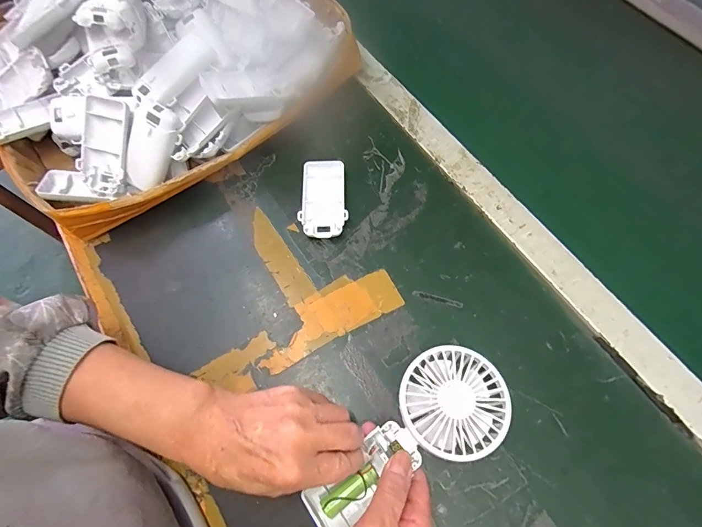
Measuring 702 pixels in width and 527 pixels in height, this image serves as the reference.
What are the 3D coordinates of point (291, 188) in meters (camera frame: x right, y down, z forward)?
(-0.068, -0.084, 0.431)

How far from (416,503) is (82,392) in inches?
10.09

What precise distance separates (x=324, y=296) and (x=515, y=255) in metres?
0.20

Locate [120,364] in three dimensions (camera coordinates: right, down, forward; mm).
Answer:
(-174, 76, 287)

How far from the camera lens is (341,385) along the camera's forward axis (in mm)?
359

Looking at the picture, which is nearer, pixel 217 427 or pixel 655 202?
pixel 217 427

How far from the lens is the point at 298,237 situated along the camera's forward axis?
42.0 centimetres

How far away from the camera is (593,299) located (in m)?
0.37

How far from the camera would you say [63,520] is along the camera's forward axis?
21.0 cm

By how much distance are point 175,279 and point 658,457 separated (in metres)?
0.48

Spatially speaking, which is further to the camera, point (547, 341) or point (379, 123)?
point (379, 123)

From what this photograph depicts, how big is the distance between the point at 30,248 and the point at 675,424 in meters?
1.82

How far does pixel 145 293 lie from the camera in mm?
399

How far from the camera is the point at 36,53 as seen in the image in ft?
1.32

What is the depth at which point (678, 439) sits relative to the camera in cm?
33.2

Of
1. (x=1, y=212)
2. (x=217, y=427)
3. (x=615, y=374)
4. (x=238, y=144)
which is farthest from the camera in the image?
(x=1, y=212)

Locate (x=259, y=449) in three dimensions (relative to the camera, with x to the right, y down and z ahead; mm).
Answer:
(-61, 124, 253)

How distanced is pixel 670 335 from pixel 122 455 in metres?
0.54

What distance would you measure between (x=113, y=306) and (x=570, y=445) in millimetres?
455

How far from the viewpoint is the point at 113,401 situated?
0.27m

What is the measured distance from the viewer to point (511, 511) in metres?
0.32

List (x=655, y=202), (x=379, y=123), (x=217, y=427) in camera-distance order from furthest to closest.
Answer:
(x=655, y=202) → (x=379, y=123) → (x=217, y=427)
